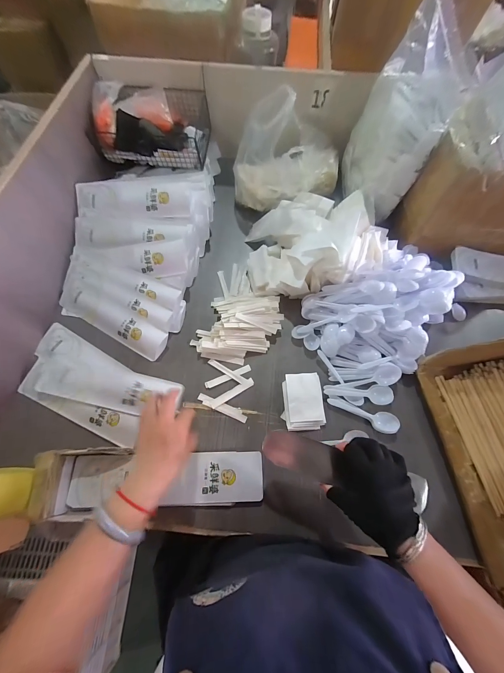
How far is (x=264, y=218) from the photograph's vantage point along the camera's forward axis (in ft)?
2.112

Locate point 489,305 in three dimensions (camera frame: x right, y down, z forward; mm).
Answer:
(537, -68, 580)

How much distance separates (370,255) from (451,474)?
1.429 feet

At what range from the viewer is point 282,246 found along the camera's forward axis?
2.101 ft

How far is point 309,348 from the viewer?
54.7cm

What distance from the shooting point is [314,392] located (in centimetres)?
49.8

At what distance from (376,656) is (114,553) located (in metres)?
0.292

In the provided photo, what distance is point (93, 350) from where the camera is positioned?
1.792 feet

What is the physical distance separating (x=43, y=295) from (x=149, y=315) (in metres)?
0.224

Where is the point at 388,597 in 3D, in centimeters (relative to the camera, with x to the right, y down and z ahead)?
(12.3, 23.5, 21.8)

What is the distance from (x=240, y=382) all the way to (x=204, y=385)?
74 mm

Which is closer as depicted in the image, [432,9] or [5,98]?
[432,9]

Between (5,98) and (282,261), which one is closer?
(282,261)

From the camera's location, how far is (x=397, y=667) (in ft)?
0.563

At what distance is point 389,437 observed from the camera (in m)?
0.480

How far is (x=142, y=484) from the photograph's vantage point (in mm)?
318

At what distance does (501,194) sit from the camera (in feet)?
1.620

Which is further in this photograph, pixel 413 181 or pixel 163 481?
pixel 413 181

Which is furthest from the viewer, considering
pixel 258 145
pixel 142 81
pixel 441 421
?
pixel 142 81

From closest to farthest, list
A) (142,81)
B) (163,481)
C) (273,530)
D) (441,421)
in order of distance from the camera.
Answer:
(163,481), (273,530), (441,421), (142,81)

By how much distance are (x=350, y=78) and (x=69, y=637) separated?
3.461ft

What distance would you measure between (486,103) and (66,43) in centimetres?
170.9

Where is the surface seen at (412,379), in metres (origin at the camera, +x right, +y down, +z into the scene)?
(0.323, 0.089, 0.512)
